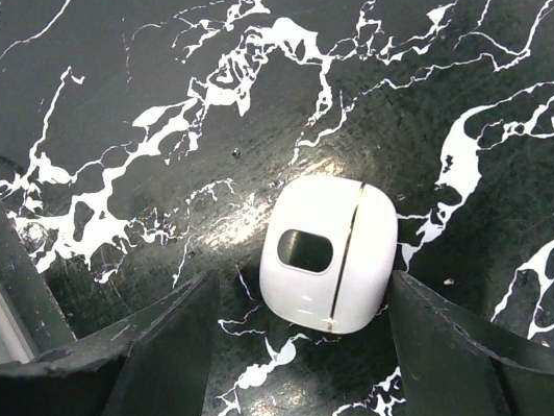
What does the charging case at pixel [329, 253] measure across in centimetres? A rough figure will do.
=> 4 cm
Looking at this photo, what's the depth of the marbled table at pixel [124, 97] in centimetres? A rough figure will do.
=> 18 cm
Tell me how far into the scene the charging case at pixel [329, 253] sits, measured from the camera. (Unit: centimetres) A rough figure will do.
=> 13 cm
